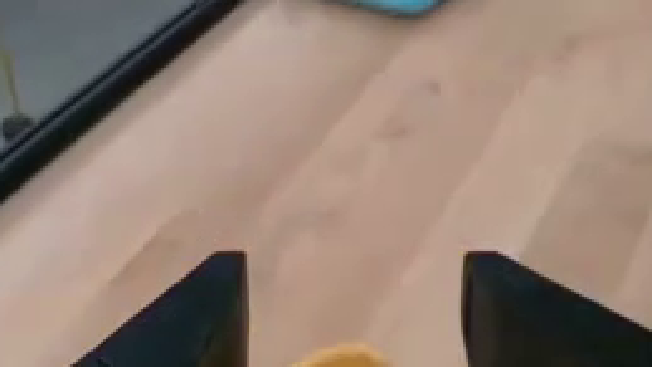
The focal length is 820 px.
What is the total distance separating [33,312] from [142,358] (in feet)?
1.224

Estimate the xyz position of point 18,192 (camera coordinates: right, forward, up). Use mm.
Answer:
(-193, 503, -6)

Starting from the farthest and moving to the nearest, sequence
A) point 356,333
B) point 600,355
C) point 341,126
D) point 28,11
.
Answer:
1. point 28,11
2. point 341,126
3. point 356,333
4. point 600,355

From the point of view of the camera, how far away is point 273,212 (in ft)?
1.483

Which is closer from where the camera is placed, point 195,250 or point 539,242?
point 539,242

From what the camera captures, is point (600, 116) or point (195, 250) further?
point (600, 116)

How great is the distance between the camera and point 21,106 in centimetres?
222.0

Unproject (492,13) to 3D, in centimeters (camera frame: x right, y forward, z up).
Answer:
(11.7, 58.0, 12.0)

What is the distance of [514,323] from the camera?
0.289 feet

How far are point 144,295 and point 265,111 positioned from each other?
0.163 m

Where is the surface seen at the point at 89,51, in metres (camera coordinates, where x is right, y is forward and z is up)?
(-0.717, 2.419, 0.399)

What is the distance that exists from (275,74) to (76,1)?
236.1 centimetres

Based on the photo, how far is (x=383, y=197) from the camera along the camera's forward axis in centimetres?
44.8

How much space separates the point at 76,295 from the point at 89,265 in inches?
0.90

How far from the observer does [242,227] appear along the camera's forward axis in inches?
17.57

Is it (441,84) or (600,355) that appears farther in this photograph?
(441,84)

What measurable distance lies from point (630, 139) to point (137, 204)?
0.919 ft

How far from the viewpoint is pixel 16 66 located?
95.30 inches

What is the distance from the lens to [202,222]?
453 mm

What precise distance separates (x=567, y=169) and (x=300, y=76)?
0.643 ft

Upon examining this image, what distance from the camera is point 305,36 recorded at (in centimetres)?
59.7

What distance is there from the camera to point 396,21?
0.592 metres

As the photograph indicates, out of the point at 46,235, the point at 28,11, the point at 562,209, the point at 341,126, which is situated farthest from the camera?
the point at 28,11
